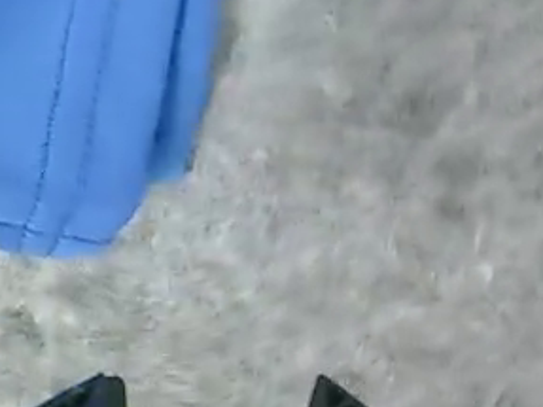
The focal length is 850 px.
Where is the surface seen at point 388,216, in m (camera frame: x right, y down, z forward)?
(0.024, 0.003, 0.180)

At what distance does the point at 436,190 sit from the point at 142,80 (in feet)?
0.211

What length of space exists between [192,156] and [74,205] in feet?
0.084

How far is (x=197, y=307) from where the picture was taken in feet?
0.591

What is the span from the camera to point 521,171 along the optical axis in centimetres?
18.0

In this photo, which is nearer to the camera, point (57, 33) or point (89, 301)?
point (57, 33)

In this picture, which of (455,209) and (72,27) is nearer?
(72,27)

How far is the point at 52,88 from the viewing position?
15.4cm

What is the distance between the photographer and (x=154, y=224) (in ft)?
0.571

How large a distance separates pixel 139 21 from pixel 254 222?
4.7 centimetres

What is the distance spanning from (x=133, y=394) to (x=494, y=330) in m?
0.080

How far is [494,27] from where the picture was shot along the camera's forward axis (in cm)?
17.2

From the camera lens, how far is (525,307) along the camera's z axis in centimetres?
18.9

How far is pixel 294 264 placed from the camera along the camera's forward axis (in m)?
0.180

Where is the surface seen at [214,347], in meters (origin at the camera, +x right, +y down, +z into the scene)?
(-0.012, 0.031, 0.183)

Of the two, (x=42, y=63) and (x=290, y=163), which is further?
(x=290, y=163)

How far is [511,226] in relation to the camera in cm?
18.3

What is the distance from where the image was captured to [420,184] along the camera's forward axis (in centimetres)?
17.9

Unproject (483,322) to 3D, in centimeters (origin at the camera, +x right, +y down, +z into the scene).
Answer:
(4.6, 2.6, 18.9)

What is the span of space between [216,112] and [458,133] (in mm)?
49
